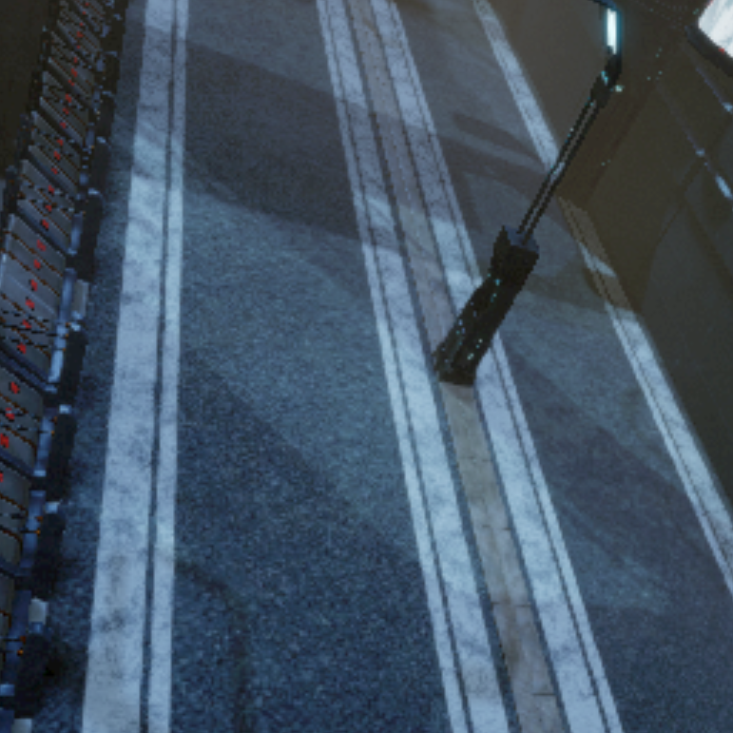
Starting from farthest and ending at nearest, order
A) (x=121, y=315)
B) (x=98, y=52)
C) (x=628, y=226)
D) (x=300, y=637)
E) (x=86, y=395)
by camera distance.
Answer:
(x=628, y=226) → (x=98, y=52) → (x=121, y=315) → (x=86, y=395) → (x=300, y=637)

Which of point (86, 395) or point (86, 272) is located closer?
point (86, 395)

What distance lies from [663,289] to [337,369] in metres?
7.60

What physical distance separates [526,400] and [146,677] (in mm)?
7538

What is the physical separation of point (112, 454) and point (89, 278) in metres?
3.03

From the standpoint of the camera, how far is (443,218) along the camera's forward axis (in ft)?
58.4

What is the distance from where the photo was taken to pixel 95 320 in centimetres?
1228

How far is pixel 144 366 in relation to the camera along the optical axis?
39.2 ft

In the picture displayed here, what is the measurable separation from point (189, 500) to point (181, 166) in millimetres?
6840

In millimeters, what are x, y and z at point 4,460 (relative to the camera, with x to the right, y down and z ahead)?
(-3295, 976, 9516)

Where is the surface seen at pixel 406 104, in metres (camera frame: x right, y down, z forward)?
(1.07, -5.55, 21.07)

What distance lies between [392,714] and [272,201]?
926 centimetres

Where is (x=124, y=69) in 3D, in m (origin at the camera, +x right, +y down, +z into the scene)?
(-3.77, -4.76, 17.27)

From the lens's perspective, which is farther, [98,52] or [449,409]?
[98,52]

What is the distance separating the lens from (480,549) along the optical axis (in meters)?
11.4

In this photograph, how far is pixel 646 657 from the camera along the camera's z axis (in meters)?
11.0

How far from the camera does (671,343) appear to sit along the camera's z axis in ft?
55.0

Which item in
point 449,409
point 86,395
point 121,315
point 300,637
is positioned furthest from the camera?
point 449,409

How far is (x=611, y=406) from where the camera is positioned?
1512 centimetres

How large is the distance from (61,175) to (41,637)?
25.2ft

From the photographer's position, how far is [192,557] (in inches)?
393

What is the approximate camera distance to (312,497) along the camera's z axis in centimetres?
1120

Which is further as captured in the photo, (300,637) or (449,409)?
(449,409)
